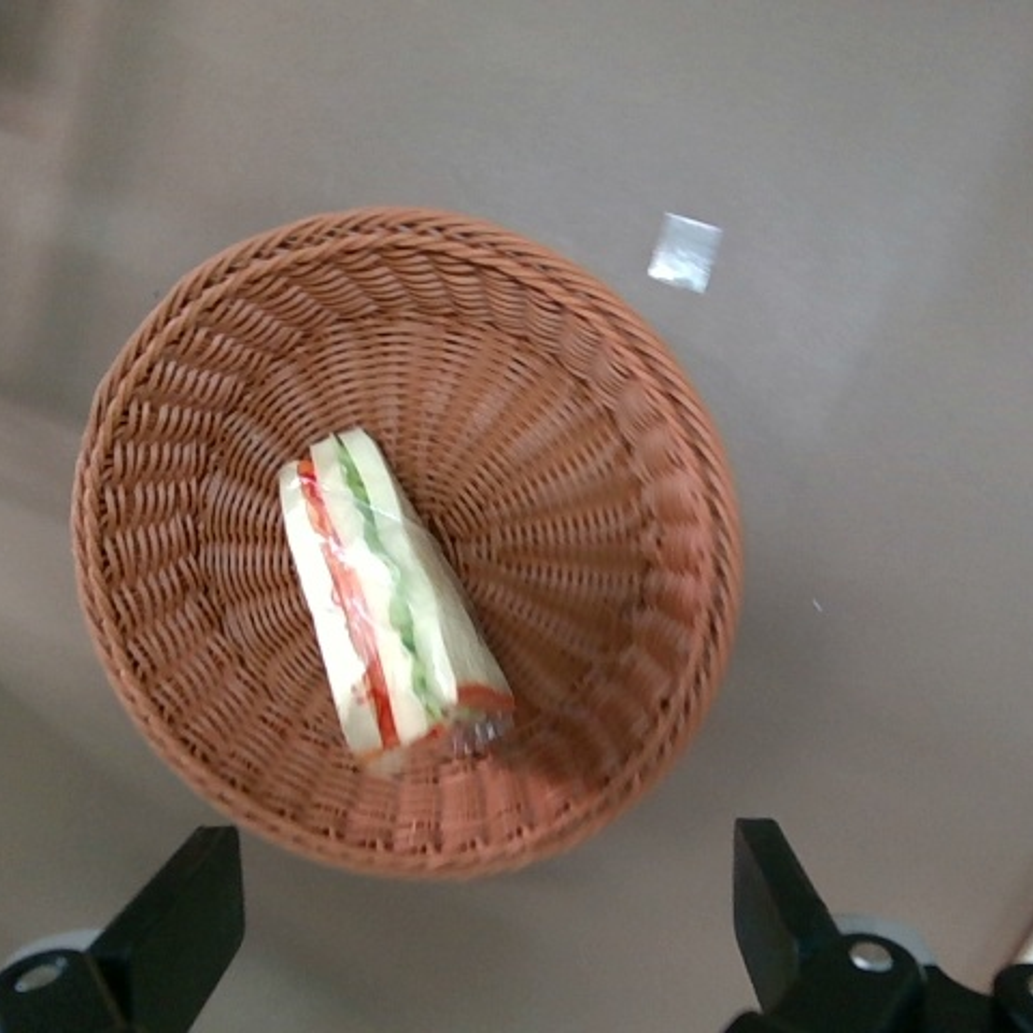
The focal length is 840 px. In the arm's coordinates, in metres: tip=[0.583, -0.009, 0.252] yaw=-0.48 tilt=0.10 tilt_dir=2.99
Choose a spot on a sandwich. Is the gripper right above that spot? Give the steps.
Sandwich: pixel (390, 605)
Where the gripper would land: (561, 542)
Gap right in the image ≈ -0.060 m
Gap up in the image ≈ -0.008 m
Image right, in the arm's axes = (cos(yaw), sin(yaw)) = (cos(-0.48), sin(-0.48)) = (0.887, -0.462)
Image up, in the arm's axes = (-sin(yaw), cos(yaw)) = (0.462, 0.887)
Move = gap right × image right + gap up × image up = -0.060 × (0.887, -0.462) + (-0.008) × (0.462, 0.887) = (-0.057, 0.021) m
Target = tip + move = (0.583, -0.009) + (-0.057, 0.021) = (0.526, 0.012) m
Length of the move = √((-0.057)² + 0.021²) = 0.061 m
Lined up (within 0.02 m)? 0.061 ≥ 0.02, so no
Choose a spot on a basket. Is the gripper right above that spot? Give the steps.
Basket: pixel (582, 388)
Where the gripper would land: (561, 542)
Gap right in the image ≈ 0.010 m
Gap up in the image ≈ 0.071 m
Image right, in the arm's axes = (cos(yaw), sin(yaw)) = (cos(-0.48), sin(-0.48)) = (0.887, -0.462)
Image up, in the arm's axes = (-sin(yaw), cos(yaw)) = (0.462, 0.887)
Move = gap right × image right + gap up × image up = 0.010 × (0.887, -0.462) + 0.071 × (0.462, 0.887) = (0.042, 0.058) m
Target = tip + move = (0.583, -0.009) + (0.042, 0.058) = (0.625, 0.049) m
Length of the move = √(0.042² + 0.058²) = 0.072 m
Lined up (within 0.02 m)? 0.072 ≥ 0.02, so no
